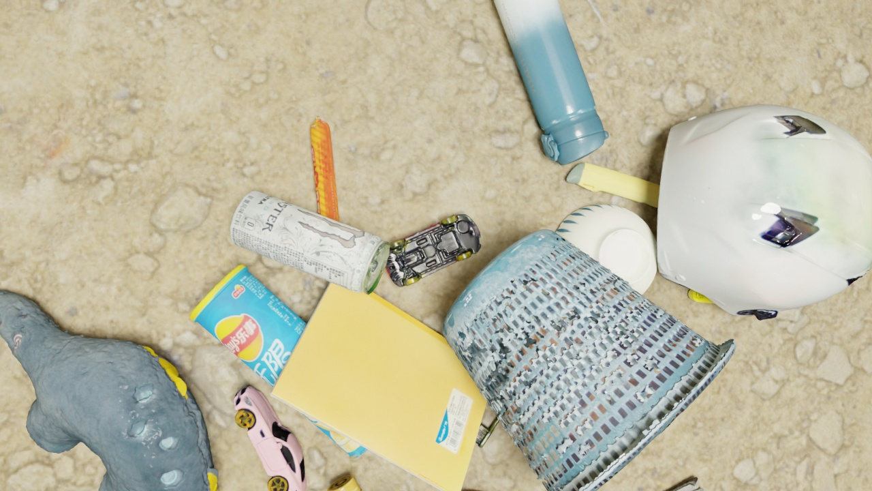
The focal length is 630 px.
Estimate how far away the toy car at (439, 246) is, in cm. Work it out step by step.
Edges: (386, 270), (478, 229)
Real size across the view ≈ 10.6 cm
Apparent size = sqrt((478 - 386)^2 + (270 - 229)^2) = 101 px
Distance from the camera = focal length * real size / apparent size = 630 * 10.6 / 101 = 66.1 cm
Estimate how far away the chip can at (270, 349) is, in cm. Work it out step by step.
Edges: (197, 304), (366, 450)
Real size across the view ≈ 21.9 cm
Apparent size = sqrt((366 - 197)^2 + (450 - 304)^2) = 223 px
Distance from the camera = focal length * real size / apparent size = 630 * 21.9 / 223 = 61.9 cm
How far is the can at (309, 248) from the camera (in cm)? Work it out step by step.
Edges: (234, 212), (384, 269)
Real size across the view ≈ 15.6 cm
Apparent size = sqrt((384 - 234)^2 + (269 - 212)^2) = 160 px
Distance from the camera = focal length * real size / apparent size = 630 * 15.6 / 160 = 61.4 cm
